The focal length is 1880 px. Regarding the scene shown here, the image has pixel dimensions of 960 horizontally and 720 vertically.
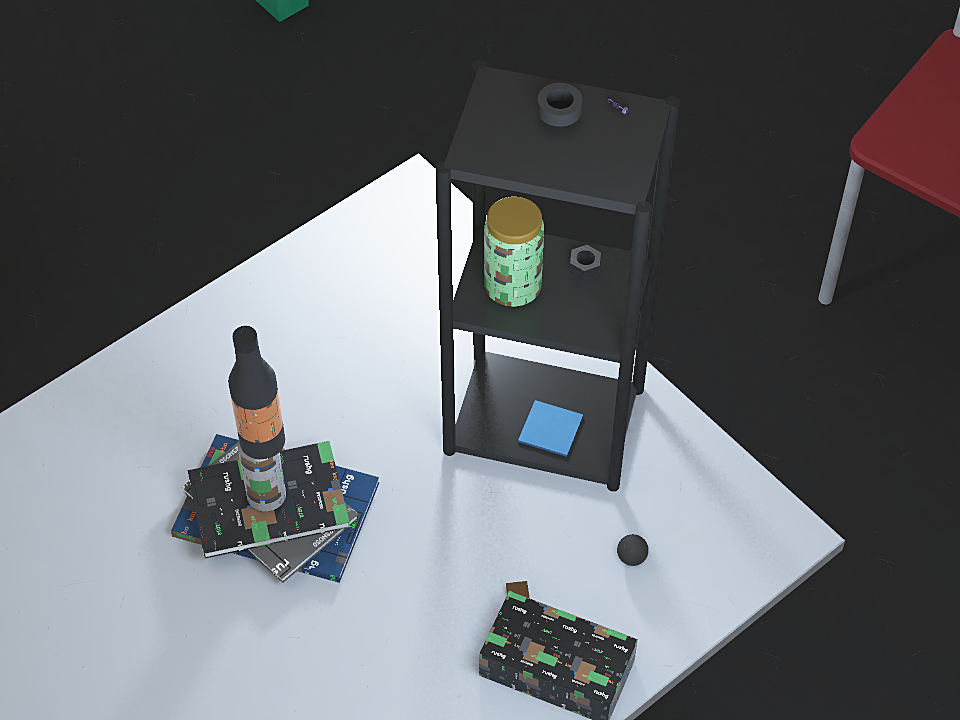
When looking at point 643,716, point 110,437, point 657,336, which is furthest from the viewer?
point 657,336

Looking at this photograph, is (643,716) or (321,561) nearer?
(321,561)

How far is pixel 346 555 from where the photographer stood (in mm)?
2546

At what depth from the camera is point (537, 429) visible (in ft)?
8.718

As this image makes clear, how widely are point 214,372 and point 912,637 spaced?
1.441 metres

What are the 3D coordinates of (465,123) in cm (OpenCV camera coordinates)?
(-1.7, -27.9, 221.4)

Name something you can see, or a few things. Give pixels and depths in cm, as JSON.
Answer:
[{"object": "book", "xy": [287, 522], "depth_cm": 254.7}, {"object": "can", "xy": [263, 481], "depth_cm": 249.0}]

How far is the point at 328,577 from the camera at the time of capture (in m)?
2.535

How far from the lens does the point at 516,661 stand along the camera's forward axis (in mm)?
2400

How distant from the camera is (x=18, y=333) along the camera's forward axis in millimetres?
3820

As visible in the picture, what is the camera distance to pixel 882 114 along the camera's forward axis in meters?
3.549

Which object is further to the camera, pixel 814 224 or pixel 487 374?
pixel 814 224

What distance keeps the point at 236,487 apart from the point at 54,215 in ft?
5.276

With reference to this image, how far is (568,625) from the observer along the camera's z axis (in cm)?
243.0

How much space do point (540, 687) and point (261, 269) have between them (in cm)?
82.2

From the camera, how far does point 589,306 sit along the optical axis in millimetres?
2424

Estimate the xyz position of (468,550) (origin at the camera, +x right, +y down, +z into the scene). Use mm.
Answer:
(-16, 260, 2568)

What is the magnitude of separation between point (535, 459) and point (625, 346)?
344 millimetres
